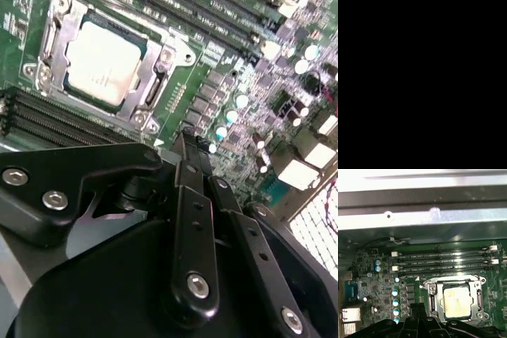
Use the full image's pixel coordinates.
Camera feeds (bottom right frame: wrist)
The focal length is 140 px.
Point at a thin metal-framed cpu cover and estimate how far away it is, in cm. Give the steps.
Location: (456, 282)
Edges: (428, 303), (482, 299)
Size in pixels = sqrt((482 - 428)^2 + (303 - 299)^2) = 54 px
Actual size ≈ 8.2 cm
Depth = focal length * actual size / size in pixels = 140 * 8.2 / 54 = 21.3 cm
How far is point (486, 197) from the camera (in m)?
0.07
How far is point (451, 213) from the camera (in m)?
0.07
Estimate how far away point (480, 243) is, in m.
0.22
